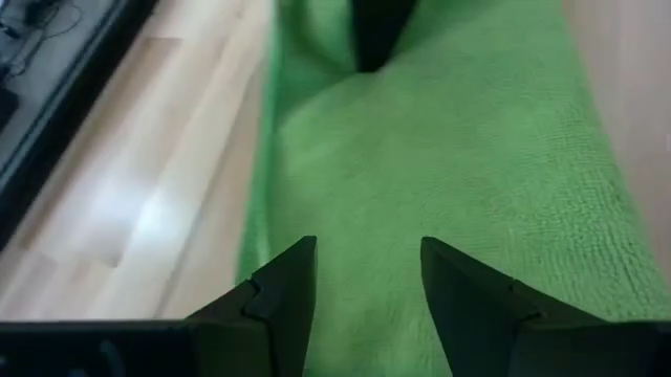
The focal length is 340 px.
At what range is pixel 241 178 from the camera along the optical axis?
18.6 cm

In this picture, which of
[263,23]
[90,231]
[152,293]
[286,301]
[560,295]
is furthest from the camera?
[263,23]

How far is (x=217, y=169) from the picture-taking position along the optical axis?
0.193 metres

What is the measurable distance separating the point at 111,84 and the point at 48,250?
12.8 cm

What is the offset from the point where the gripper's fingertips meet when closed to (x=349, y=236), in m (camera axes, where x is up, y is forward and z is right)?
(-0.001, 0.040, -0.005)

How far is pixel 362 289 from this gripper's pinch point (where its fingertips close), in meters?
0.036

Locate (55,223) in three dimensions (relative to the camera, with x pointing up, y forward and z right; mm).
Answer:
(-21, 214, -181)

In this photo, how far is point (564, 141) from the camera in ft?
0.464

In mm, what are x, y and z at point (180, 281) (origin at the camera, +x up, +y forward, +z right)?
(-46, 171, -80)

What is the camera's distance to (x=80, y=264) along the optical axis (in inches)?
7.66

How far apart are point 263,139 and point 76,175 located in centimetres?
14.4

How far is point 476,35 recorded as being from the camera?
171 mm

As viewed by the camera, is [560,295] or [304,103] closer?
[560,295]

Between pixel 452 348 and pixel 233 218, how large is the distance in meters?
0.128

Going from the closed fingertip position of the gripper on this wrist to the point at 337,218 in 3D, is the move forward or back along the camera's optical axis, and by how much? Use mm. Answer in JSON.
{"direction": "forward", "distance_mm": 45}

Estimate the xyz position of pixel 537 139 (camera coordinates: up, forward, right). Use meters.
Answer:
(0.022, 0.145, 0.085)

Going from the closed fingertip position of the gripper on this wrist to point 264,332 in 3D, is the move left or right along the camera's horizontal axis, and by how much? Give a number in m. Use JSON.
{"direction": "left", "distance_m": 0.022}

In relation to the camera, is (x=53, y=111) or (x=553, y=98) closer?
(x=553, y=98)

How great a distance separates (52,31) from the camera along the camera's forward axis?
2116mm

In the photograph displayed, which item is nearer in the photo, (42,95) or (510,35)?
(510,35)

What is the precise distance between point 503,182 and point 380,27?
3.53 inches

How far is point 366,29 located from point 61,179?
224mm

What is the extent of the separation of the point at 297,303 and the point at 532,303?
4.8cm

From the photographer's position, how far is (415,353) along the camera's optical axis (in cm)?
12.5

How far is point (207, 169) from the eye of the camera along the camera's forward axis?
195 mm

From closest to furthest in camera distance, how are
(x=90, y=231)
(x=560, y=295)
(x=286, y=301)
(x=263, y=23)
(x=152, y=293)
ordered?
(x=286, y=301) → (x=560, y=295) → (x=152, y=293) → (x=90, y=231) → (x=263, y=23)

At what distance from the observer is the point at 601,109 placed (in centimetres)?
14.5
